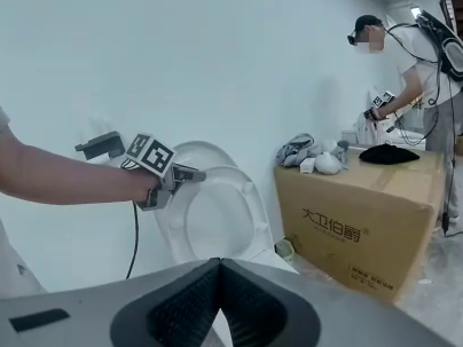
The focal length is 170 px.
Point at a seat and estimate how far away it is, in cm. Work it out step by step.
Position in the image: (222, 218)
Opposite edges: (167, 242), (261, 200)
Size in the image = sqrt((261 - 167)^2 + (242 - 200)^2) = 103 px
Physical size: about 39.4 cm
Depth = focal length * physical size / size in the image = 170 * 39.4 / 103 = 65.0 cm
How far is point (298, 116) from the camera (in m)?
1.104
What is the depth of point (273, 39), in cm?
93.7
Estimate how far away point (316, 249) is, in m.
0.926
